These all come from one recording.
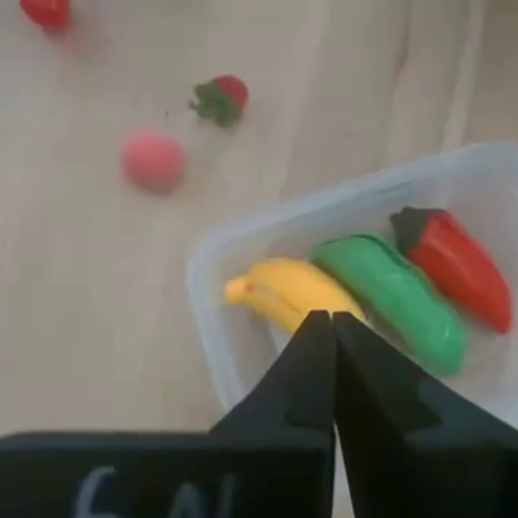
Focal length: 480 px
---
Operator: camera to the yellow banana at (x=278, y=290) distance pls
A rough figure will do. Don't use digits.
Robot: two hundred twenty-five millimetres
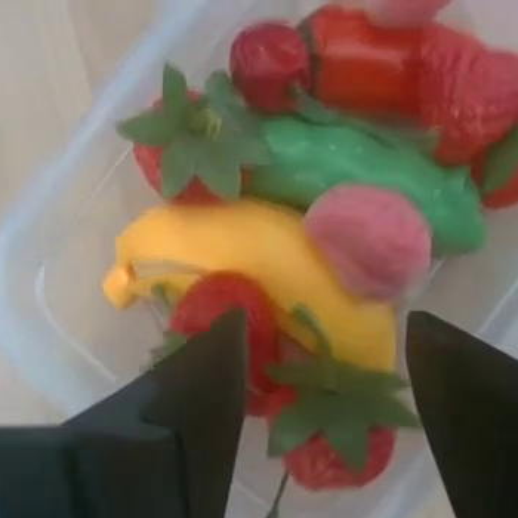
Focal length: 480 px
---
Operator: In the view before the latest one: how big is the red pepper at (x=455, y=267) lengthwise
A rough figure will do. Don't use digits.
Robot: eighty-one millimetres
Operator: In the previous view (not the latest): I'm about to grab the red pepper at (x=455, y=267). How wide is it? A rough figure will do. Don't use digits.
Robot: thirty millimetres
